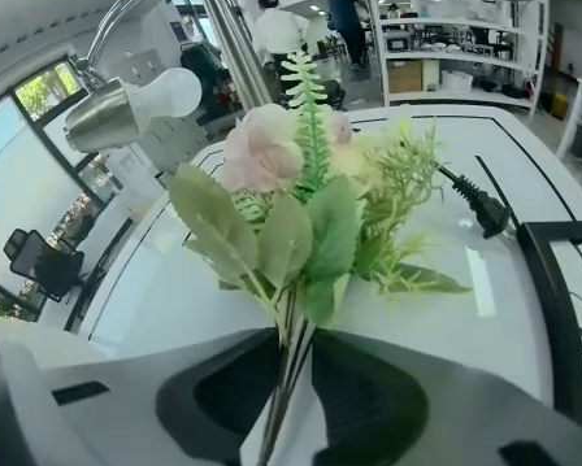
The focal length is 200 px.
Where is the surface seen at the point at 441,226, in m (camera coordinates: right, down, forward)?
(0.114, -0.005, 0.127)

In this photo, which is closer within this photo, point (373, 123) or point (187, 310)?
point (187, 310)

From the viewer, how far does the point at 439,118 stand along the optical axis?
0.672 feet

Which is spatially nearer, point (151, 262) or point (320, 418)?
point (320, 418)

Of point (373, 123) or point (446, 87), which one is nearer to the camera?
point (373, 123)

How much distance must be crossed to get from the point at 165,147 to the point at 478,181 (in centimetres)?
329.1

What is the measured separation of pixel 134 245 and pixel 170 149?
119.12 inches

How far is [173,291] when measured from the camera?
0.18 metres

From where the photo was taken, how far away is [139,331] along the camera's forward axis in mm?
161

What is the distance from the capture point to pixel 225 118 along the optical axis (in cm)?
302.2

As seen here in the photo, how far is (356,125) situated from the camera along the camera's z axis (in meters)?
0.25

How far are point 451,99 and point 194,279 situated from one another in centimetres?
287.4

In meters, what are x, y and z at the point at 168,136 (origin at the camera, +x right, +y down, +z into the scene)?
(-1.809, -1.411, 2.481)

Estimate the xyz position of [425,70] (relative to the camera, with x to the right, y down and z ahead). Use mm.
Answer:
(1442, -1783, 1511)

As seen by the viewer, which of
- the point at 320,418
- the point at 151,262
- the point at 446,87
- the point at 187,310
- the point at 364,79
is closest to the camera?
the point at 320,418

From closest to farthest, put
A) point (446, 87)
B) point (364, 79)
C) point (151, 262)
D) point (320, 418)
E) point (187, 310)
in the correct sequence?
point (320, 418) → point (187, 310) → point (151, 262) → point (446, 87) → point (364, 79)

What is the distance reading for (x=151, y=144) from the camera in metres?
2.34

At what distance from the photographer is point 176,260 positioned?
207 millimetres

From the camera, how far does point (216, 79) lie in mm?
3045

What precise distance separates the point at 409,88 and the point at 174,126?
3.22 meters

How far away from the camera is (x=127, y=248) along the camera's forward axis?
10.61 inches

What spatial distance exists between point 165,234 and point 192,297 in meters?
0.13

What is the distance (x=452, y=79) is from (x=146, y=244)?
9.747 feet
